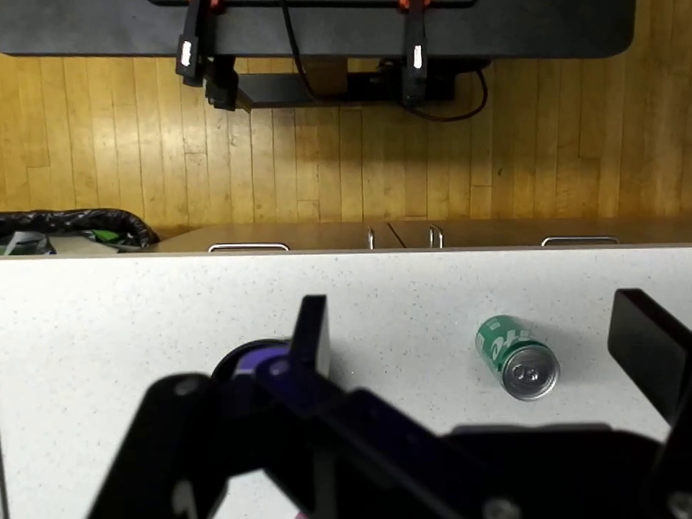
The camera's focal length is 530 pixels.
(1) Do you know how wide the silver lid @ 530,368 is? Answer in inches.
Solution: 2.2 in or so.
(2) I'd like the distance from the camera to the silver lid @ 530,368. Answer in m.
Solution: I'd estimate 0.492 m.
